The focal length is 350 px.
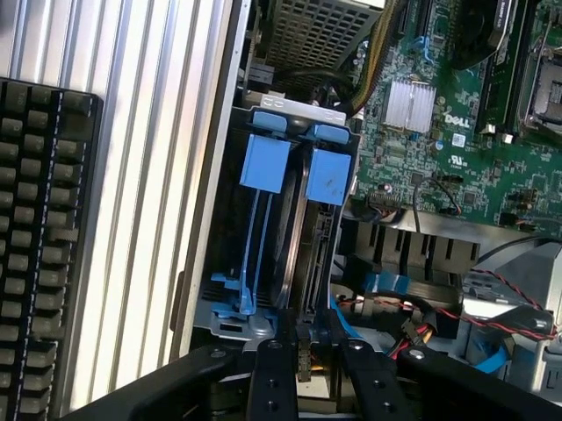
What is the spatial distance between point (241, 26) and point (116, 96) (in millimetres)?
208

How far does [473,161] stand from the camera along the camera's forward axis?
339 mm

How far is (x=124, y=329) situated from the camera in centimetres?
32.7

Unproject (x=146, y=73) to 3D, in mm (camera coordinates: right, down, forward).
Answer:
(-124, -131, 318)

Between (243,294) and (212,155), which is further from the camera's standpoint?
(243,294)

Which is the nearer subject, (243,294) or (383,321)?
(243,294)

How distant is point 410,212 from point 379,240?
0.11m

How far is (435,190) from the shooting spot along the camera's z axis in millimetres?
335

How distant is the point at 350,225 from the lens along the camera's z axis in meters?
0.26

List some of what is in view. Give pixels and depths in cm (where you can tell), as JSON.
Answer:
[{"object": "disk", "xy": [308, 254], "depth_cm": 18.6}, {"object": "loose cables", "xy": [500, 326]}]

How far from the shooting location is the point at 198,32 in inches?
12.69

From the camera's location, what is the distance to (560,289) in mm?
264

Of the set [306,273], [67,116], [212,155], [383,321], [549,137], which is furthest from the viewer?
[549,137]

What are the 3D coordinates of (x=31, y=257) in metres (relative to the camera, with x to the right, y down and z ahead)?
(-0.203, 0.035, 0.278)

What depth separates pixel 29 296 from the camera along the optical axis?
0.915 feet

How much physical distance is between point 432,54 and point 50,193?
36.3cm

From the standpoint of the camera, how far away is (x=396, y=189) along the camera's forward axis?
33.0 centimetres

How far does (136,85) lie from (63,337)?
235 millimetres
